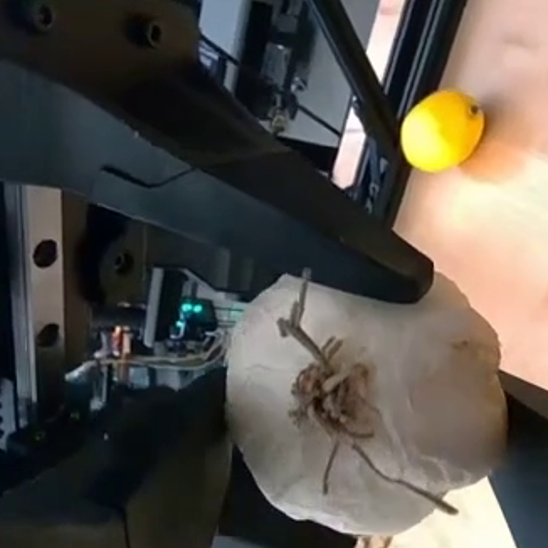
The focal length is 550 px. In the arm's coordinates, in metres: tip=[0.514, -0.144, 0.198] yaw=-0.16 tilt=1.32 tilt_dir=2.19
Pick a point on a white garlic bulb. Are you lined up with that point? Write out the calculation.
White garlic bulb: pixel (363, 405)
Where the gripper would land if lowered straight down: right of the image
Offset right in the image ≈ 0.026 m, ignoring height (the point only appears left of the landing spot because of the viewpoint)
Offset up in the image ≈ -0.009 m
Image right, in the arm's axes = (cos(yaw), sin(yaw)) = (cos(-0.16), sin(-0.16)) = (0.987, -0.159)
Image up, in the arm's axes = (-sin(yaw), cos(yaw)) = (0.159, 0.987)
Move = offset right * image right + offset up * image up = 0.026 * (0.987, -0.159) + (-0.009) * (0.159, 0.987) = (0.024, -0.013) m
New position = tip + move = (0.514, -0.144) + (0.024, -0.013) = (0.538, -0.157) m
Distance to move = sqrt(0.024^2 + (-0.013)^2) = 0.027 m
Lined up (within 0.02 m)? 0.027 >= 0.02, so no
